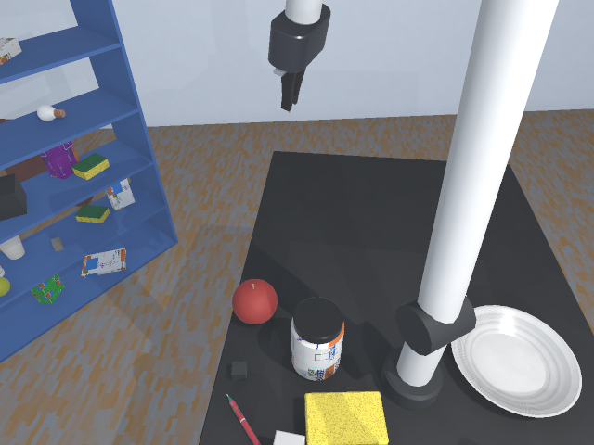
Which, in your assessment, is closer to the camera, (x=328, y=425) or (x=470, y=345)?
(x=328, y=425)

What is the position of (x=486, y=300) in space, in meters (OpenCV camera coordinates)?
(0.321, 0.133, 0.693)

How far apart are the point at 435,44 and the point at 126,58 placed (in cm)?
194.1

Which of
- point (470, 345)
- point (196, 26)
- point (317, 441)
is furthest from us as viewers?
point (196, 26)

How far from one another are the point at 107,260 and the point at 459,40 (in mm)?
2377

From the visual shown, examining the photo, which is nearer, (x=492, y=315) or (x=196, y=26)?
(x=492, y=315)

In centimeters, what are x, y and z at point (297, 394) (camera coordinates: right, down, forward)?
(0.1, 24.1, 57.3)

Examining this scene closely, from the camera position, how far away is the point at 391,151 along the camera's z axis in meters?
2.538

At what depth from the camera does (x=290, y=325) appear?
2.149ft

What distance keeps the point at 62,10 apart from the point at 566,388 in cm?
272.9

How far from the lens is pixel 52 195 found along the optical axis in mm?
1468

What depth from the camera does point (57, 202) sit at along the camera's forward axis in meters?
1.438

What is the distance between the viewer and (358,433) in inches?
19.77

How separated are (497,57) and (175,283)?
167.4 cm

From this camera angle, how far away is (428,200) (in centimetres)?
88.8

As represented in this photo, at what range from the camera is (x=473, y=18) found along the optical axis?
8.062ft

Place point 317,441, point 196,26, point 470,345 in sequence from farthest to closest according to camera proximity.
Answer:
point 196,26 → point 470,345 → point 317,441

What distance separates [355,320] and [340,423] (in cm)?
18.2

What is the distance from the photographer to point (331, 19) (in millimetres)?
2389

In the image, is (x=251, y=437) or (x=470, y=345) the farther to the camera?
(x=470, y=345)

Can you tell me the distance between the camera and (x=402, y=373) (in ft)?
1.796

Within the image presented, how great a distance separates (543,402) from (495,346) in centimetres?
9.5

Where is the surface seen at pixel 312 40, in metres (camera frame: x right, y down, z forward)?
(0.020, -0.237, 0.533)
